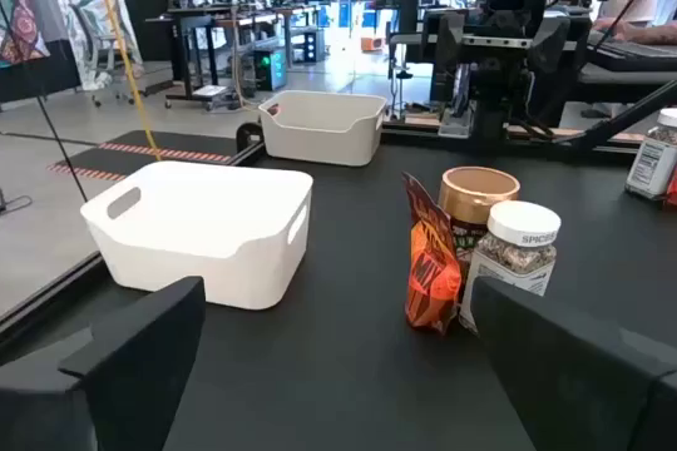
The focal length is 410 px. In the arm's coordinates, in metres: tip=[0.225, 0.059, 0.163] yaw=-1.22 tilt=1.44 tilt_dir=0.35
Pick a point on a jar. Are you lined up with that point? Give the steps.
Jar: at (514, 256)
Where the gripper would land if it went straight down: below the image
Offset right in the image ≈ 0.135 m
Offset up in the image ≈ 0.147 m
Image right, in the arm's axes = (cos(yaw), sin(yaw)) = (cos(-1.22), sin(-1.22)) = (0.344, -0.939)
Image up, in the arm's axes = (-sin(yaw), cos(yaw)) = (0.939, 0.344)
Move = offset right * image right + offset up * image up = 0.135 * (0.344, -0.939) + 0.147 * (0.939, 0.344) = (0.184, -0.076) m
Goal = tip + move = (0.225, 0.059) + (0.184, -0.076) = (0.409, -0.017) m
Distance to move = sqrt(0.184^2 + (-0.076)^2) = 0.199 m
Lined up (within 0.02 m)? 0.199 >= 0.02, so no
